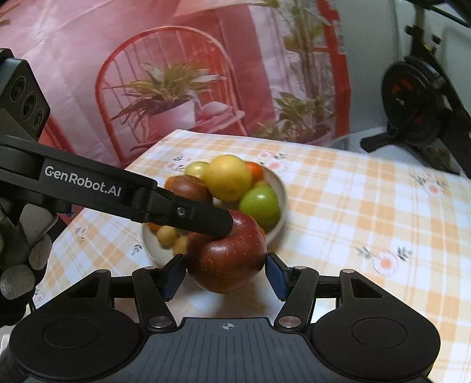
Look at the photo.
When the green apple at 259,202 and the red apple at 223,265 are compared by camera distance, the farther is the green apple.
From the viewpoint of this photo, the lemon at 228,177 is 24.5 cm away.
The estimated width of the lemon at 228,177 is 5.4 cm.
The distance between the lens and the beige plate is 26.6 cm.
